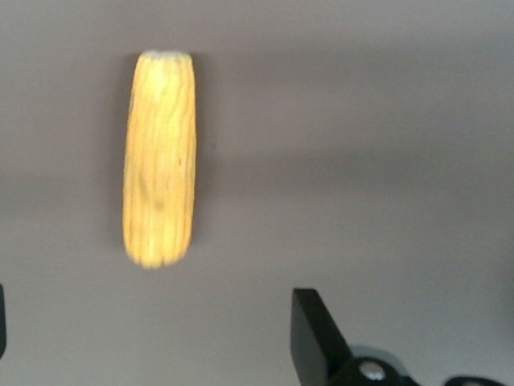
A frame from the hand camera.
The yellow corn cob at column 160, row 141 sits 16.2 cm from the gripper's fingertips.
